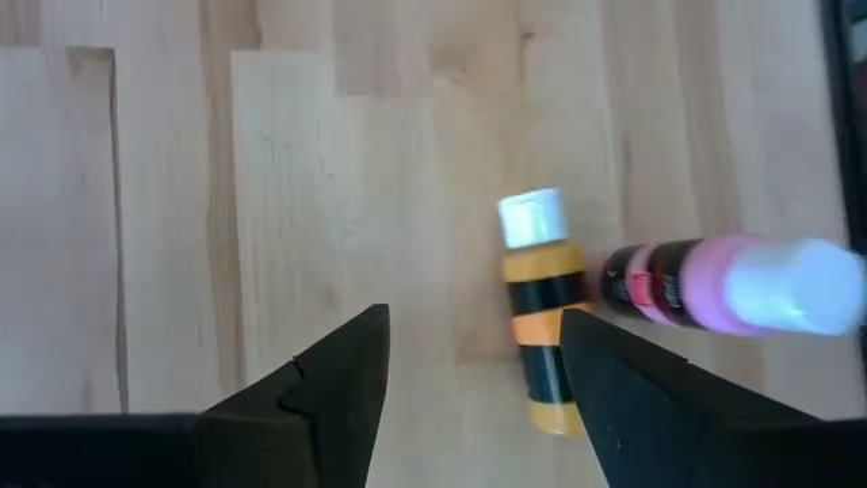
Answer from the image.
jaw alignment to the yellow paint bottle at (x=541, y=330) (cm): 3.1 right / 3.6 down
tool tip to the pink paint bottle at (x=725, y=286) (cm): 8.1
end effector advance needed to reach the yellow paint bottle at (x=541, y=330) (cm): 5.8
